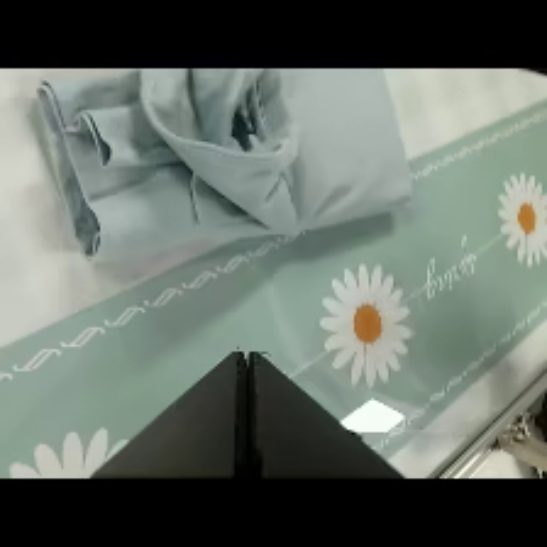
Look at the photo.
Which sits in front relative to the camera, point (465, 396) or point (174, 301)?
Point (174, 301).
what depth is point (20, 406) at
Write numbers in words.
Thirty-eight centimetres.
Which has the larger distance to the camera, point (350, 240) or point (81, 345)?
Point (350, 240).
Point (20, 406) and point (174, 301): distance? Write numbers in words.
Thirteen centimetres.
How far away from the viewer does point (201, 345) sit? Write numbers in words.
Forty-six centimetres.
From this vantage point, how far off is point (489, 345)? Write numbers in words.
Sixty-six centimetres.
